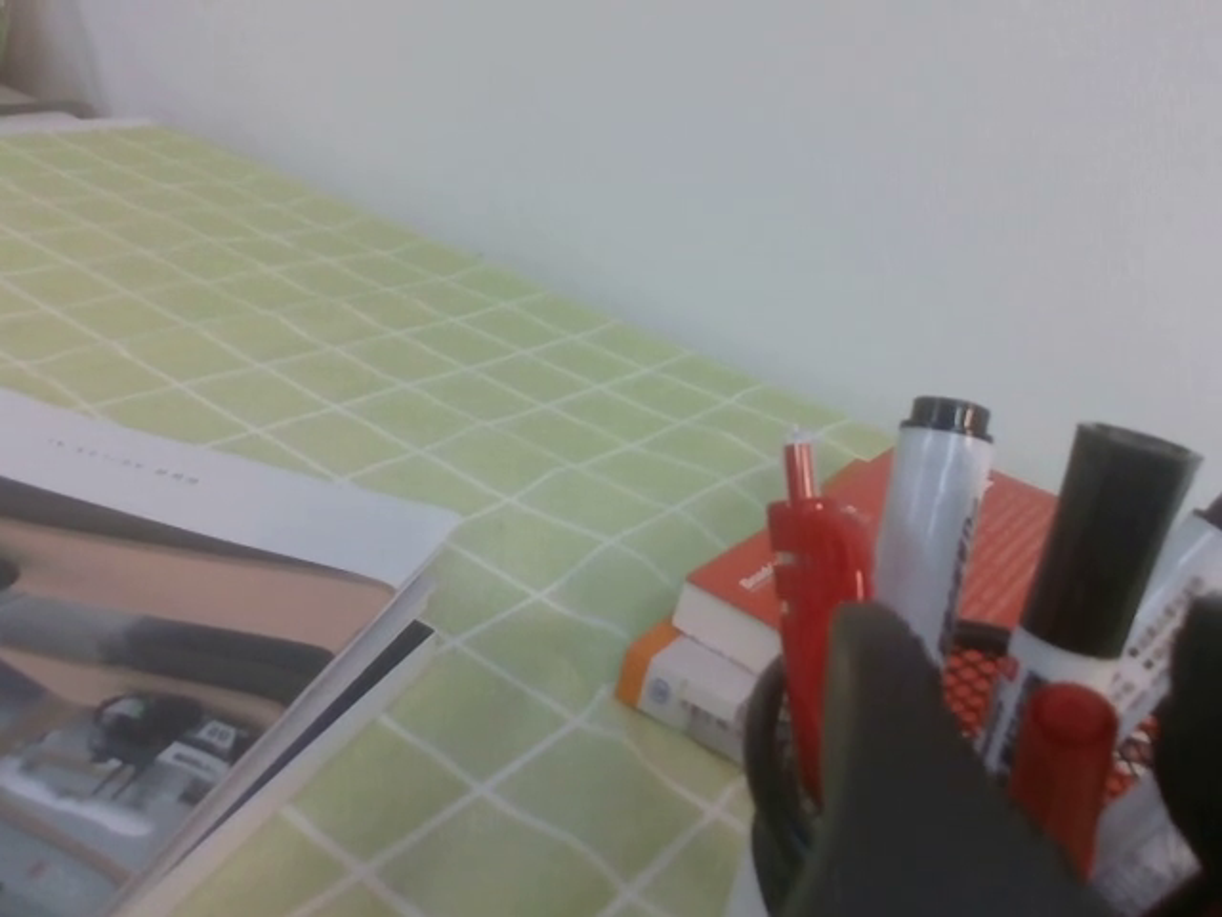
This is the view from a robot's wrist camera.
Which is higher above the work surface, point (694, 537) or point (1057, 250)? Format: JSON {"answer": "point (1057, 250)"}
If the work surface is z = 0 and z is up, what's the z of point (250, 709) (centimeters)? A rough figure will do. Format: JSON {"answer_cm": 3}
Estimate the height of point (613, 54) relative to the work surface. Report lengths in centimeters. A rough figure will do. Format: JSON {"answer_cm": 13}
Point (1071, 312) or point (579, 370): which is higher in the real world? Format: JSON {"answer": "point (1071, 312)"}
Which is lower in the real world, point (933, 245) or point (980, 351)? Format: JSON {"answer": "point (980, 351)"}
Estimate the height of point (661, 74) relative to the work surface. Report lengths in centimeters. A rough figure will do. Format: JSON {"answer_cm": 13}
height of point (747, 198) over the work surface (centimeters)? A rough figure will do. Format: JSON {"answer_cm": 8}
